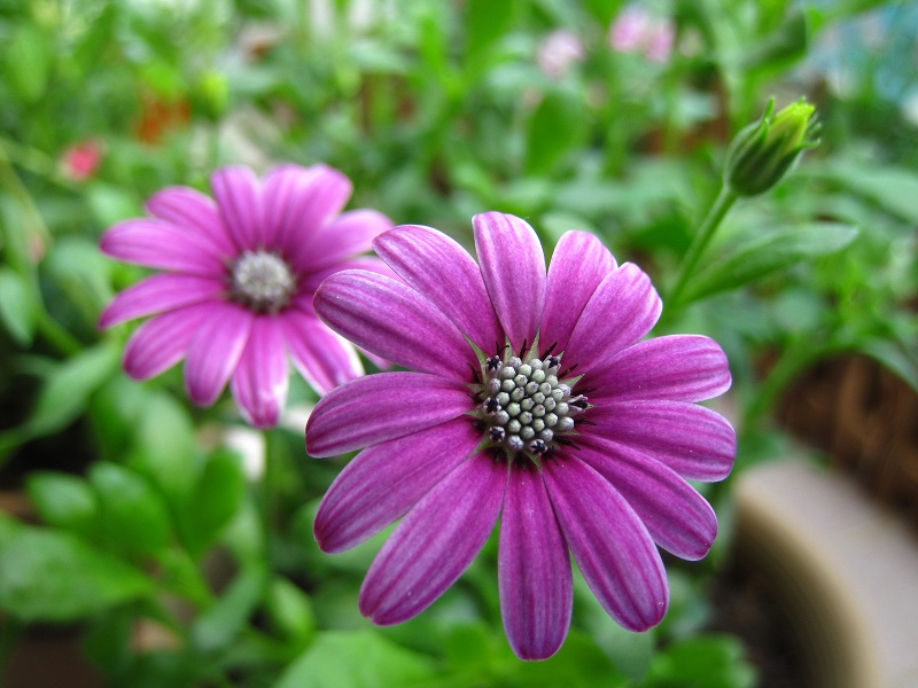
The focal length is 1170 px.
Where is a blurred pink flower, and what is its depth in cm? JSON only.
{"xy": [242, 284], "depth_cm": 19.2}
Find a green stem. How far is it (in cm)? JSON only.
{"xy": [701, 241], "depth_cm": 18.3}
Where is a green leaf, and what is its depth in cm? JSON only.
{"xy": [770, 255], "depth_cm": 18.3}
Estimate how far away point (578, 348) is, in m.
0.161
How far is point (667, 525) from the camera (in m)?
0.150
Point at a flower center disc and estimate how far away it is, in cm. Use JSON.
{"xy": [527, 405], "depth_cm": 16.8}
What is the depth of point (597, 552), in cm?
14.8
